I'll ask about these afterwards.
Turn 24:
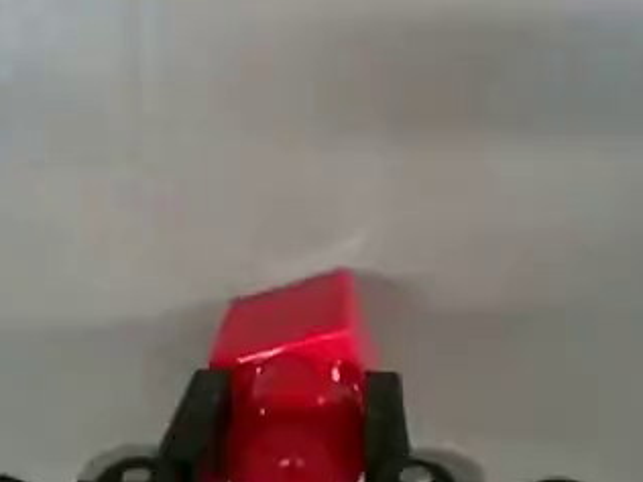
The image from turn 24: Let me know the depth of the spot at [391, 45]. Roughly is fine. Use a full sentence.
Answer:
Relative to the camera, the spot at [391, 45] sits at a depth of 182 mm.
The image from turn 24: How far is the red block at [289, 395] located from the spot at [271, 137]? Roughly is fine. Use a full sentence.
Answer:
Taking depth into account, the red block at [289, 395] and the spot at [271, 137] are 65 mm apart.
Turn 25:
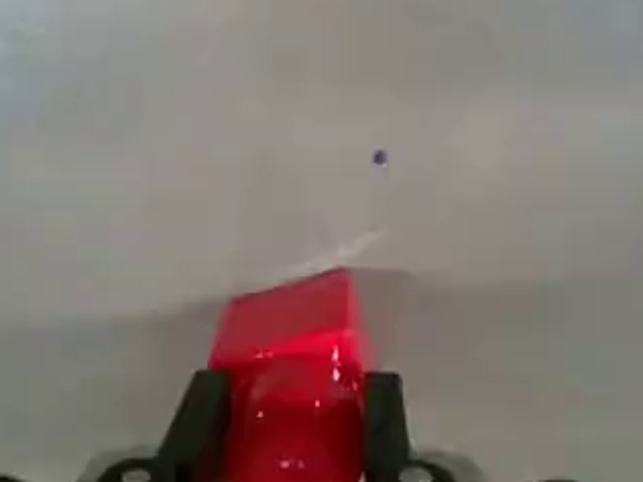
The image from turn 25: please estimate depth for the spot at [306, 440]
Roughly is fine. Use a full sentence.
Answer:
From where the picture was taken, the spot at [306, 440] is about 147 mm away.
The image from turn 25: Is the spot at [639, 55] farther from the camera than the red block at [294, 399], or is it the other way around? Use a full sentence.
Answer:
Between the spot at [639, 55] and the red block at [294, 399], the object deeper in the scene is the spot at [639, 55].
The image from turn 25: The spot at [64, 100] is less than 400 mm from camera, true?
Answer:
Yes.
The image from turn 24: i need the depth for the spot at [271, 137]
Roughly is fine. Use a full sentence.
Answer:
The spot at [271, 137] sits 188 mm from the camera.
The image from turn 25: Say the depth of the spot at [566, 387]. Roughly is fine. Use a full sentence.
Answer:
From the lens, the spot at [566, 387] is about 206 mm away.
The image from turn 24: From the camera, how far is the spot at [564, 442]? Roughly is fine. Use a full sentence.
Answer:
The distance from the camera to the spot at [564, 442] is 207 mm.
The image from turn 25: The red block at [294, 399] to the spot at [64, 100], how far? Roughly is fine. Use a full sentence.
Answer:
The estimated distance from the spot at [64, 100] to the red block at [294, 399] is 91 mm.
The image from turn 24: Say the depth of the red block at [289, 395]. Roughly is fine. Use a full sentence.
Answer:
The camera depth at the red block at [289, 395] is 151 mm.
